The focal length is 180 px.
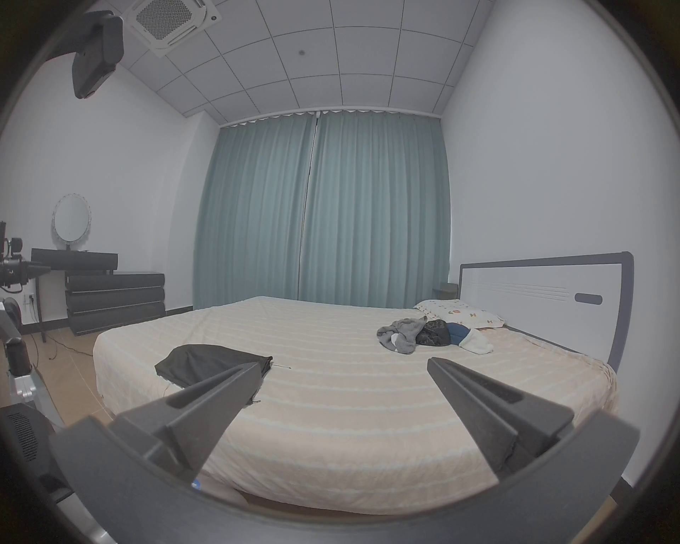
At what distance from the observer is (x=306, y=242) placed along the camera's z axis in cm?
204.8

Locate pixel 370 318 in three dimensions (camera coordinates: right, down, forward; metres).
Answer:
(0.211, 0.315, 1.226)

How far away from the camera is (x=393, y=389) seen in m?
0.45

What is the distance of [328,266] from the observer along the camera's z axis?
6.661 ft

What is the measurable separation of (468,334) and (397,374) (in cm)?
41.9

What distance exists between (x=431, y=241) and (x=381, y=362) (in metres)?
1.73

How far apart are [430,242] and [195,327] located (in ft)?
7.15

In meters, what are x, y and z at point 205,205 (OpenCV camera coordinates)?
(-1.915, -0.958, 2.179)

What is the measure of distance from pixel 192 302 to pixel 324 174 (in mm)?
2503

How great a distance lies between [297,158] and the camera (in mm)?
2048

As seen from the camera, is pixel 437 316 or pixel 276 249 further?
pixel 276 249

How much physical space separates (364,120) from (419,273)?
2.09m

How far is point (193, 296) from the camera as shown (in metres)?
2.19

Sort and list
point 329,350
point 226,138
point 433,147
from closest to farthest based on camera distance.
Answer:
point 329,350 < point 433,147 < point 226,138

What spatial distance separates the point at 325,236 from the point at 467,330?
1.65 meters

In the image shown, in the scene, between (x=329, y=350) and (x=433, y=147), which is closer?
(x=329, y=350)

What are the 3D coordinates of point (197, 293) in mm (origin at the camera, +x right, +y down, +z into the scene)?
(-2011, 296, 2193)

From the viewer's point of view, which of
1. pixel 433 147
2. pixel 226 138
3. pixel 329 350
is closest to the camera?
pixel 329 350

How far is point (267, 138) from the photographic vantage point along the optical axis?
209.2 cm

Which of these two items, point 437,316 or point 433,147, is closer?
point 437,316

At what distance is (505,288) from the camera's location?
3.180ft

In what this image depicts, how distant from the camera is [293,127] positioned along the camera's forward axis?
2.06 meters

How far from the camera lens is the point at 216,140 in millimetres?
2173
